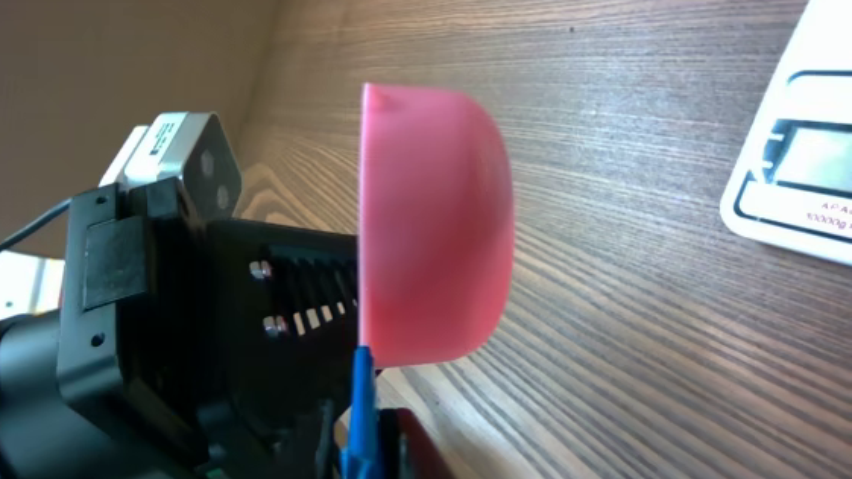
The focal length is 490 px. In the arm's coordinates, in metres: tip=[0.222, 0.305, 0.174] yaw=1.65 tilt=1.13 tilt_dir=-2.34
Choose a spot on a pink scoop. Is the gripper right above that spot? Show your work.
Pink scoop: pixel (435, 168)
Spot straight below the gripper: (734, 422)
Gap right in the image: about 0.011 m, ignoring height (the point only appears left of the landing spot because of the viewpoint)
Gap up in the image: about 0.056 m
Image right, in the arm's axes = (cos(yaw), sin(yaw)) = (cos(1.65), sin(1.65)) = (-0.079, 0.997)
Image up, in the arm's axes = (-sin(yaw), cos(yaw)) = (-0.997, -0.079)
Move = gap right * image right + gap up * image up = 0.011 * (-0.079, 0.997) + 0.056 * (-0.997, -0.079) = (-0.057, 0.007) m
Goal = tip + move = (0.222, 0.305) + (-0.057, 0.007) = (0.165, 0.312) m
Distance to move = sqrt((-0.057)^2 + 0.007^2) = 0.057 m
Lined up (within 0.02 m)? 0.057 >= 0.02, so no
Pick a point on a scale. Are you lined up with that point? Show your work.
Scale: pixel (785, 204)
Spot straight below the gripper: (734, 422)
Gap right in the image: about 0.038 m
Gap up in the image: about 0.076 m
Image right, in the arm's axes = (cos(yaw), sin(yaw)) = (cos(1.65), sin(1.65)) = (-0.079, 0.997)
Image up, in the arm's axes = (-sin(yaw), cos(yaw)) = (-0.997, -0.079)
Move = gap right * image right + gap up * image up = 0.038 * (-0.079, 0.997) + 0.076 * (-0.997, -0.079) = (-0.079, 0.032) m
Goal = tip + move = (0.222, 0.305) + (-0.079, 0.032) = (0.143, 0.337) m
Distance to move = sqrt((-0.079)^2 + 0.032^2) = 0.085 m
Lined up (within 0.02 m)? 0.085 >= 0.02, so no
